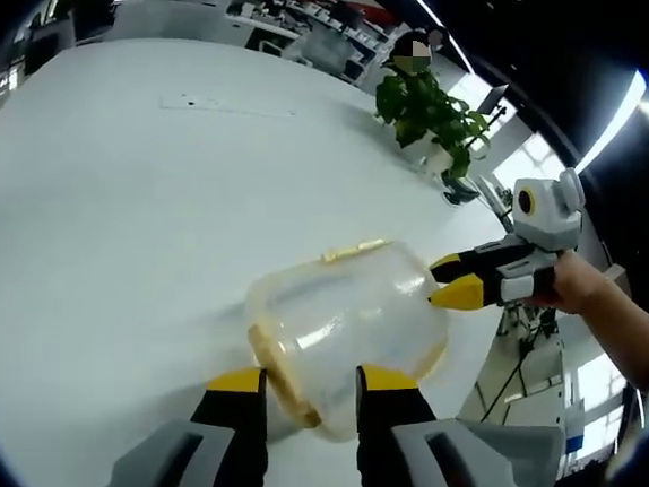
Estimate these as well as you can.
Q1. What distance separates the potted plant at (427,111) from the camera? A rough figure will do. Spell it out.
A1. Forty-nine centimetres

Q2. Could you work out the distance between the potted plant at (427,111) and the yellow latch at (283,373)? A rough figure will do. Spell it out.
A2. Sixty-two centimetres

Q3. Please tell me the depth of the yellow latch at (283,373) as seen from the camera. A rough figure will do. Spell it out.
A3. Ten centimetres

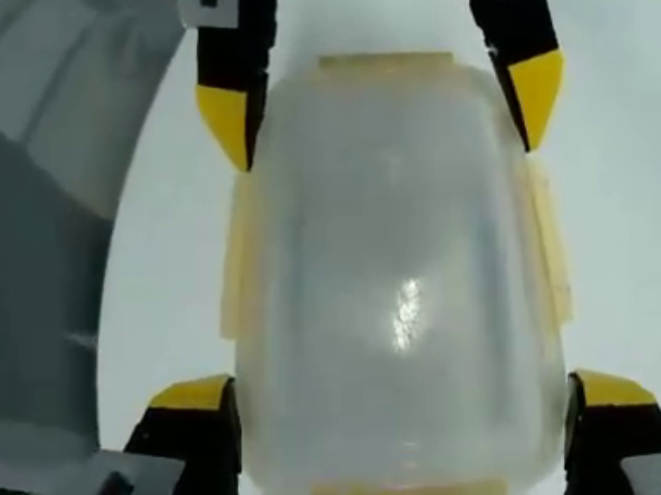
Q4. What distance separates the container at (394,299) from the camera? A rough figure will do. Spell it out.
A4. Fourteen centimetres

Q5. Could you work out the distance between the spot at (660,314) and the container at (394,299)? A rough figure will do. Spell it out.
A5. Seventeen centimetres

Q6. Please tell me the depth of the spot at (604,311) as seen from the camera. A rough figure will do. Spell it out.
A6. Sixteen centimetres

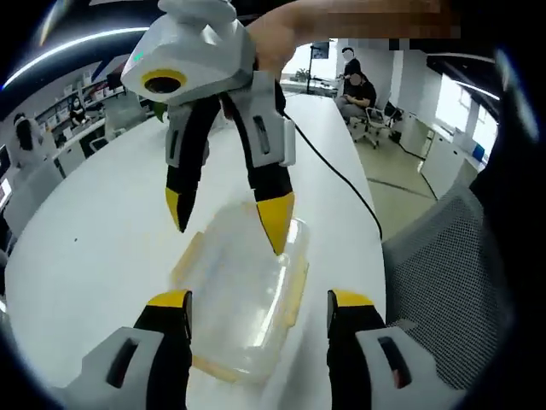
Q7. What distance separates the spot at (264,73) from the camera? A rough figure will do. Spell it out.
A7. Nine centimetres

Q8. Could you work out the distance between the spot at (194,187) and the spot at (171,264)? A rough figure will do. Spell it out.
A8. Thirteen centimetres

Q9. Please tell me the depth of the spot at (396,77) as seen from the camera. A rough figure will do. Spell it out.
A9. Two hundred eleven centimetres

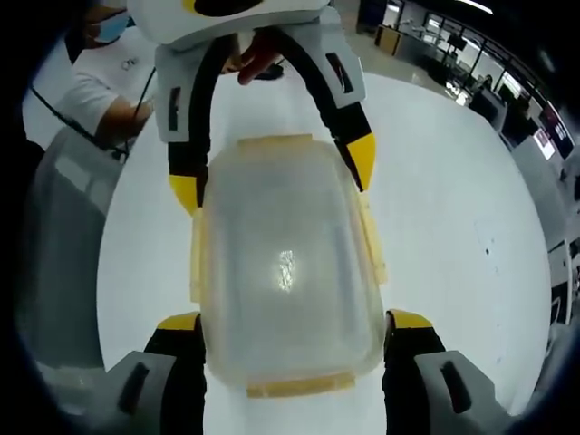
Q10. What distance separates the spot at (444,236) from the camera? A rough figure will do. Spell it out.
A10. Nineteen centimetres

Q11. Could you work out the distance between the spot at (444,236) and the spot at (290,95)? A rough figure will do. Spell it out.
A11. Thirty-three centimetres

Q12. Please tell me the depth of the spot at (263,105) as seen from the camera. A rough figure will do. Spell it out.
A12. Twenty-eight centimetres

